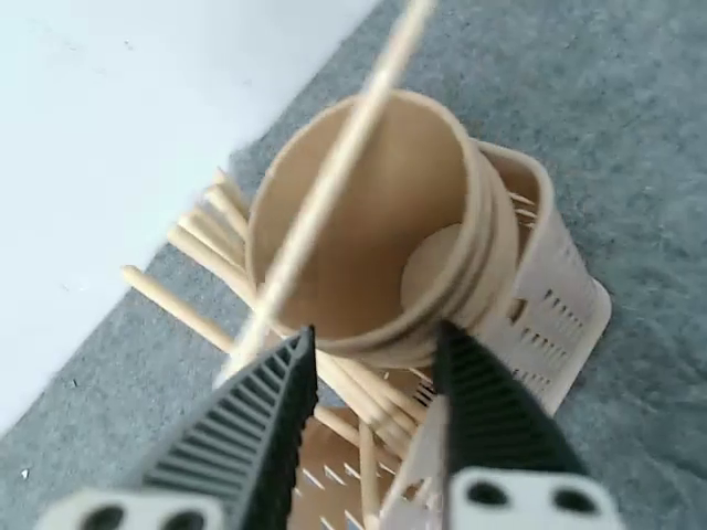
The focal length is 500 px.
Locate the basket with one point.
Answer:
(554,298)

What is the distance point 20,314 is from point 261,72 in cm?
27.7

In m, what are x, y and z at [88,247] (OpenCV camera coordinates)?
(-0.202, -0.009, 0.402)

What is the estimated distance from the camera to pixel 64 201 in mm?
370

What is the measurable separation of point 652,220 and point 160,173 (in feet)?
1.087

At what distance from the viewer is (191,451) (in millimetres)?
88

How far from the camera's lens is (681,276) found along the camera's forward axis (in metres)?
0.255

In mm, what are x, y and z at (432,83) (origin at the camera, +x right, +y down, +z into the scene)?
(59, -115, 329)

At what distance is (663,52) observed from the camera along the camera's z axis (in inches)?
10.95

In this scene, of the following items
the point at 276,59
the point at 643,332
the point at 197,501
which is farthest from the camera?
the point at 276,59

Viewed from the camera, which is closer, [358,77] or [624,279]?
[624,279]

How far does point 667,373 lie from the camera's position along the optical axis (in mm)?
246

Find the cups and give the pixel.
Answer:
[387, 210]

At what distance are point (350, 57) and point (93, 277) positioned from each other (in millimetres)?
275

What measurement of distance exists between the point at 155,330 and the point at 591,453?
0.310 meters

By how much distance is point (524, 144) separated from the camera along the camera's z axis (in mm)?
300

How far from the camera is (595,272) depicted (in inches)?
10.69

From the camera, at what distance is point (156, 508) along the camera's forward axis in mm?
72

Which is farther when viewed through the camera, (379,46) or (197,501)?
(379,46)
